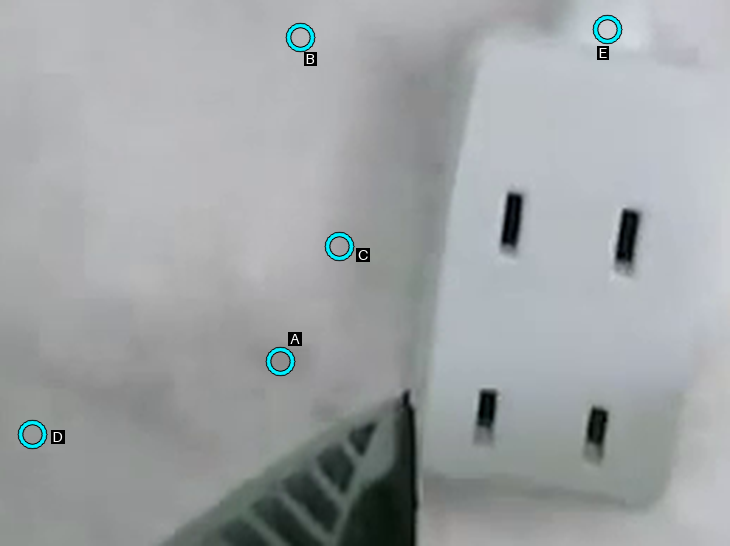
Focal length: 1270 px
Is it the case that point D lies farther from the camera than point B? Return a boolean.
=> true
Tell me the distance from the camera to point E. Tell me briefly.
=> Around 13.6cm.
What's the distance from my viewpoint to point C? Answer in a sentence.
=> I'd say 15.9cm.
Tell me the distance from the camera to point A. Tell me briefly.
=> Around 16.5cm.
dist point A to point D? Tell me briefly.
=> Around 3.7cm.
